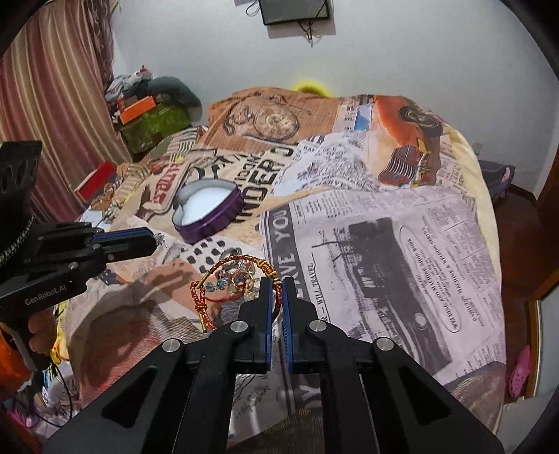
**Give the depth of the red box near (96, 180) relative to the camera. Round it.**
That's 92 cm.

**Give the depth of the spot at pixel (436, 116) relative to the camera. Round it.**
That's 45 cm.

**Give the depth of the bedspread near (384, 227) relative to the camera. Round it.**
That's 21 cm.

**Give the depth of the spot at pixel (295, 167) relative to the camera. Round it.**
That's 34 cm.

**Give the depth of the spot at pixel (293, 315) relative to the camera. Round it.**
That's 9 cm.

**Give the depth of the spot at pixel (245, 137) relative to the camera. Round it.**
That's 54 cm.

